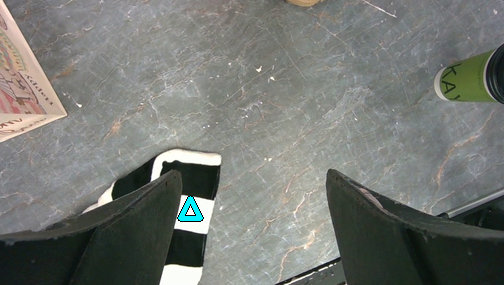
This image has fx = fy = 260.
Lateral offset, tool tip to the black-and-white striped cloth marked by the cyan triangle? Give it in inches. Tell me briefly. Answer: It's 3.9 inches left.
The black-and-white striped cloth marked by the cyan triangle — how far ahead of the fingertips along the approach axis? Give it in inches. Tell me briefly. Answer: Around 3.7 inches forward.
